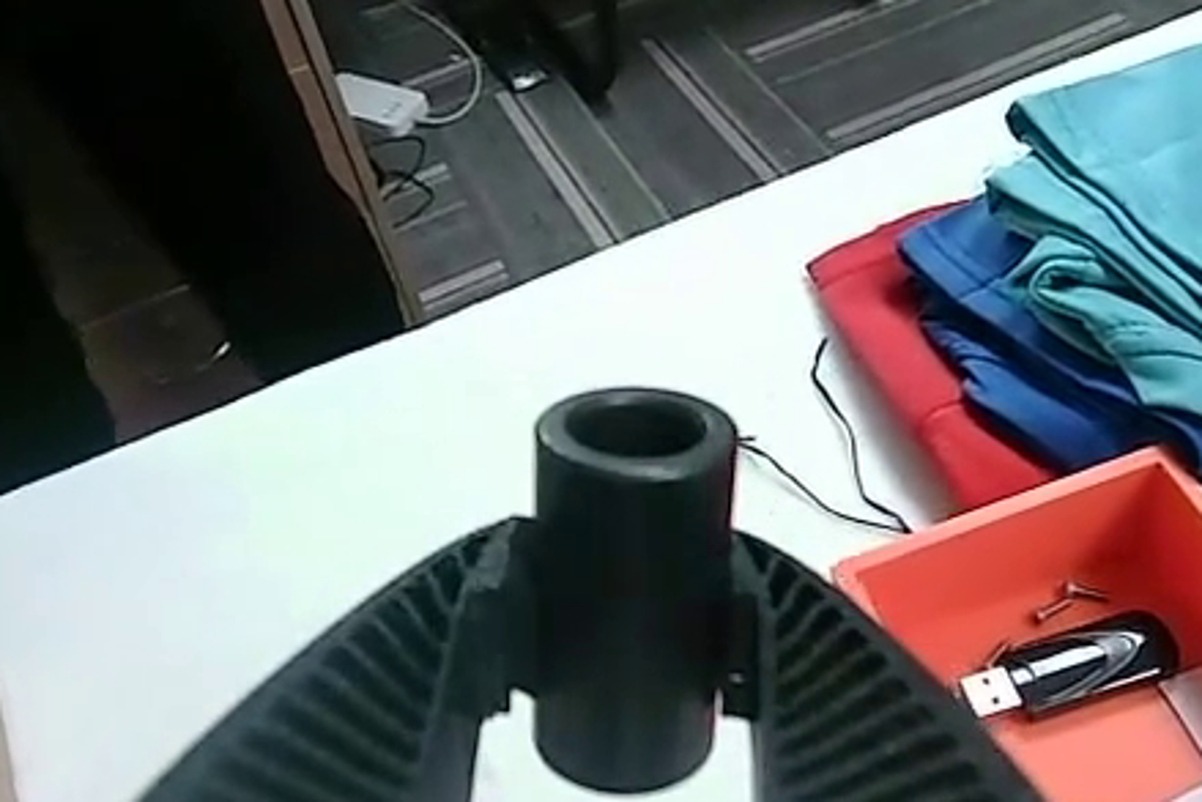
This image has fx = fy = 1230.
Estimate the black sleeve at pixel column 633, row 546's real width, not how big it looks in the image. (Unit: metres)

0.020 metres.

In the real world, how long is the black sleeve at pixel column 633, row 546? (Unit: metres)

0.044 metres.

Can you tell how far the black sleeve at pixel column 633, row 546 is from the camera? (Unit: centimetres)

12.1 centimetres.

